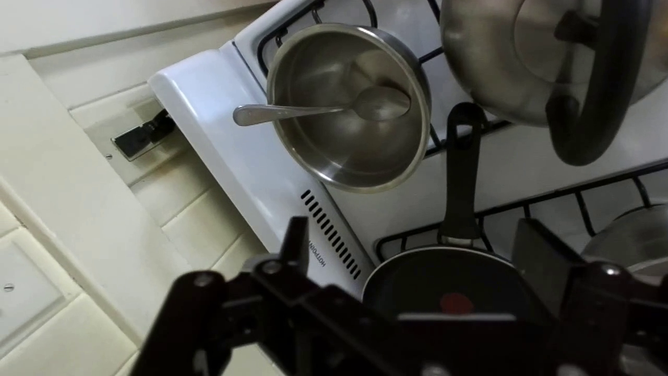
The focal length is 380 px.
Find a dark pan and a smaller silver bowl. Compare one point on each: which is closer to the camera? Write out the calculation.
Dark pan: at (417, 276), depth: about 52.0 cm
Smaller silver bowl: at (360, 172), depth: about 41.7 cm
Depths: 41.7 < 52.0
Answer: smaller silver bowl
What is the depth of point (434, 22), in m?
0.413
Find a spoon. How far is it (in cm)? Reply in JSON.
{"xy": [383, 103], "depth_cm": 43.0}
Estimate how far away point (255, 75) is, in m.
0.504
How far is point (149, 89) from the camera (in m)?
0.529
